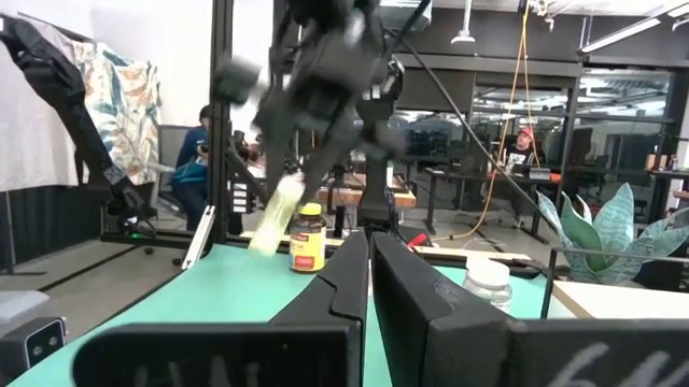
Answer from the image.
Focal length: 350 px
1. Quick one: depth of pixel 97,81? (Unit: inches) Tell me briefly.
In camera coordinates, pixel 97,81 has a depth of 121.4in.
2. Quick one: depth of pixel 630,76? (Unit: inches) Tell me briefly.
In camera coordinates, pixel 630,76 has a depth of 149.3in.
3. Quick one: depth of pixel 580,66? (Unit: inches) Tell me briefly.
In camera coordinates, pixel 580,66 has a depth of 153.0in.
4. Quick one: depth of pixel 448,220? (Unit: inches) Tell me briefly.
In camera coordinates, pixel 448,220 has a depth of 171.5in.
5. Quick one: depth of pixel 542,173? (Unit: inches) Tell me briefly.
In camera coordinates, pixel 542,173 has a depth of 157.8in.
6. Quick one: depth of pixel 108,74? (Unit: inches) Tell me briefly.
In camera coordinates, pixel 108,74 has a depth of 124.3in.
